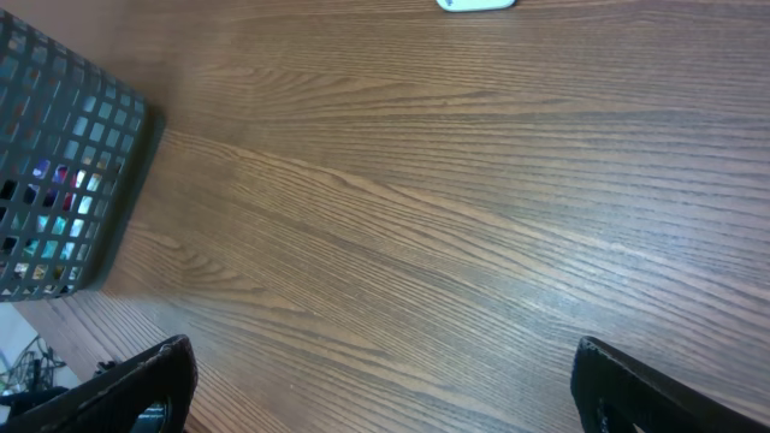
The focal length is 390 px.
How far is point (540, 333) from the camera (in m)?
0.326
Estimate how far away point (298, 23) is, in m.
0.563
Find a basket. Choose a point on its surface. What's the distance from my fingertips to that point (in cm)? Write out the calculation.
Where the fingertips would meet: pixel (380, 357), depth ≈ 9.5 cm
Basket: pixel (81, 126), depth ≈ 54.1 cm
Forward = object depth - fingertip depth = 54.1 - 9.5 = 44.6 cm
Right of the fingertips ≈ -42.0 cm
Down from the fingertips ≈ -15.8 cm
Total distance = sqrt(forward^2 + right^2 + down^2) = sqrt(44.6^2 + (-42.0)^2 + (-15.8)^2) = 63.3 cm
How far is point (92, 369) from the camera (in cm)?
60.7
